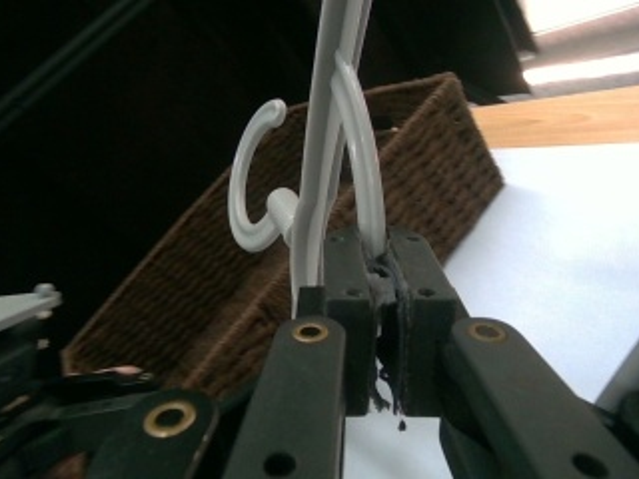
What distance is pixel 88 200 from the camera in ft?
3.414

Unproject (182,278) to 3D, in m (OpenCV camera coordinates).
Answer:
(-0.158, 0.045, 0.510)

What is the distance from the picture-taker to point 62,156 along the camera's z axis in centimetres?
99.7

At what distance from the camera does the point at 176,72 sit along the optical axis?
107.7 cm

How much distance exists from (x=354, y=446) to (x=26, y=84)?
1.029m

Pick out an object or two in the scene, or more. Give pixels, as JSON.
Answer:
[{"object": "hook", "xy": [238, 194]}, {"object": "white bars", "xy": [326, 120]}]

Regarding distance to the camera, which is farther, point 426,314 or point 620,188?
point 620,188

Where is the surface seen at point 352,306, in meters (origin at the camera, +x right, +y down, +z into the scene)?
(0.006, 0.012, 0.080)

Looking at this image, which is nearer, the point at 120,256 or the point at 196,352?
the point at 196,352

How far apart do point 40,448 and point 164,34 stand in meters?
1.069

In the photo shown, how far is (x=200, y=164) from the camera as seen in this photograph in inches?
45.32

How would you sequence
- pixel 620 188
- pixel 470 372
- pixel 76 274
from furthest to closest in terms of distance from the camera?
1. pixel 76 274
2. pixel 620 188
3. pixel 470 372

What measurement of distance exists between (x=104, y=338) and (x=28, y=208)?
684mm

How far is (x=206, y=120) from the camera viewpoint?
1.135 metres

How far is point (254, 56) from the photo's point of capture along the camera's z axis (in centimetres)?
116.2

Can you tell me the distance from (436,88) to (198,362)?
1.230 feet

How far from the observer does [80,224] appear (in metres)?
1.043

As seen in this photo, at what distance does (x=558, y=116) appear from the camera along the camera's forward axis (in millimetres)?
422
